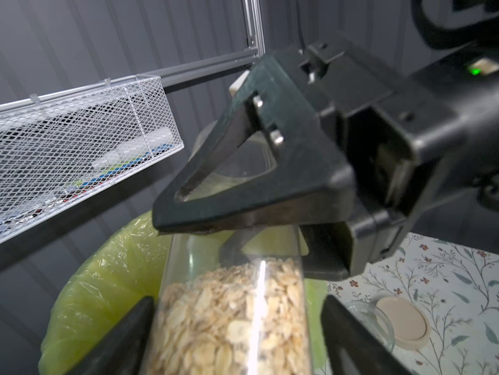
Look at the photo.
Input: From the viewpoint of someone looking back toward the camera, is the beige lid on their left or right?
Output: left
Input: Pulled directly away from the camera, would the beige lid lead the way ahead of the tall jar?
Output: yes
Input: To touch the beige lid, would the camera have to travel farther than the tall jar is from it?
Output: yes
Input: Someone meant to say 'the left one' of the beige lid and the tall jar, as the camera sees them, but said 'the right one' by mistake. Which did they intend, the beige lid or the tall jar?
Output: the tall jar
